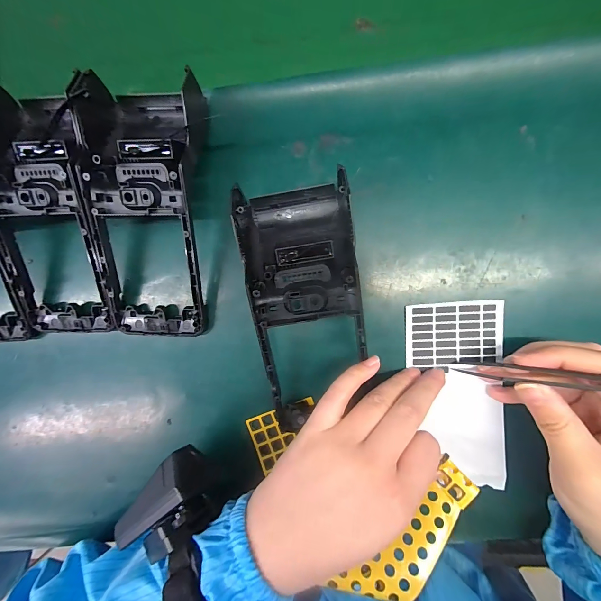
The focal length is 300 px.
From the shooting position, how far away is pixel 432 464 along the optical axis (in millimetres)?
179

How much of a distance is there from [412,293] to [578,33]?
222 mm

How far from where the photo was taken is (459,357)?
0.224 metres

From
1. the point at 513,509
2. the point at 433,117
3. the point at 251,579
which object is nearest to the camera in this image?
the point at 251,579

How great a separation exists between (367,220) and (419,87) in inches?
3.92

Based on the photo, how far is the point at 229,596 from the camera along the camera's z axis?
163 millimetres

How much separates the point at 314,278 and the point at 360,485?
12.5cm

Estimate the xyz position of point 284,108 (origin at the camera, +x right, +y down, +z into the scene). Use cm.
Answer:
(-1.2, -14.4, 22.3)

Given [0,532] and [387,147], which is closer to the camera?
[387,147]

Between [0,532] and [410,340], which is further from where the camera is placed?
[0,532]

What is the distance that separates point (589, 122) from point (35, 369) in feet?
1.553

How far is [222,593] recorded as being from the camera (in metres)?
0.164

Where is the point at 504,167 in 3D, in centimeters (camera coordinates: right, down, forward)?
(14.7, -9.6, 21.5)

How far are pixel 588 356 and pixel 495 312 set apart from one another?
2.28 inches

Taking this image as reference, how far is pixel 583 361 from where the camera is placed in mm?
171

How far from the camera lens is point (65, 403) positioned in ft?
0.841

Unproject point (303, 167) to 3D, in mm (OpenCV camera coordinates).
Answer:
(2, -100, 224)

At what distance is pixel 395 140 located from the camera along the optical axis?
0.220m

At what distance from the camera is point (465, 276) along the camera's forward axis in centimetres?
22.1

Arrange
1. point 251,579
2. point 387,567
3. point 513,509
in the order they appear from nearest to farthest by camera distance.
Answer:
point 251,579
point 387,567
point 513,509

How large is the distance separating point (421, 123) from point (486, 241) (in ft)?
0.323

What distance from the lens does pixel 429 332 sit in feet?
0.736

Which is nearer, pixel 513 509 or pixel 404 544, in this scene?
pixel 404 544
